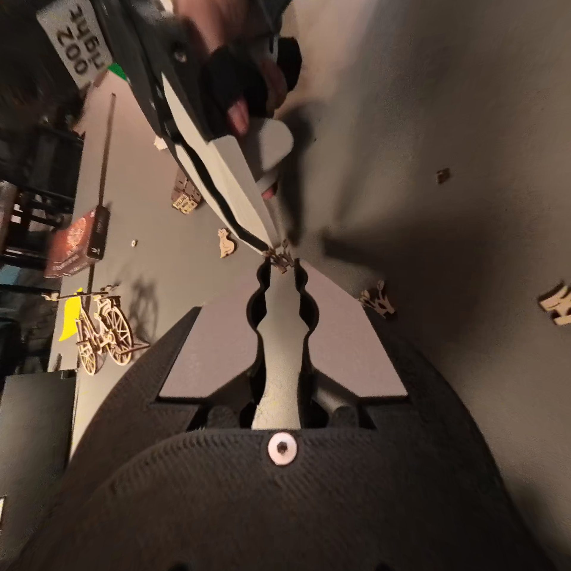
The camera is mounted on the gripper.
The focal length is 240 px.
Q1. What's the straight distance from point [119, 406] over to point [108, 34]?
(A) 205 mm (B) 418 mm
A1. (A) 205 mm

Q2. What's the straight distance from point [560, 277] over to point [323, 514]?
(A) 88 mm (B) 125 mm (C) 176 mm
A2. (B) 125 mm

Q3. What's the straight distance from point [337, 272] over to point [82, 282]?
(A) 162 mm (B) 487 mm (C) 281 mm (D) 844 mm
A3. (B) 487 mm

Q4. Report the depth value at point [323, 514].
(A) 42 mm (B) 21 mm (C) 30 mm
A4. (A) 42 mm

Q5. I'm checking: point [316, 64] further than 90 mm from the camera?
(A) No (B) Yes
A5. (B) Yes

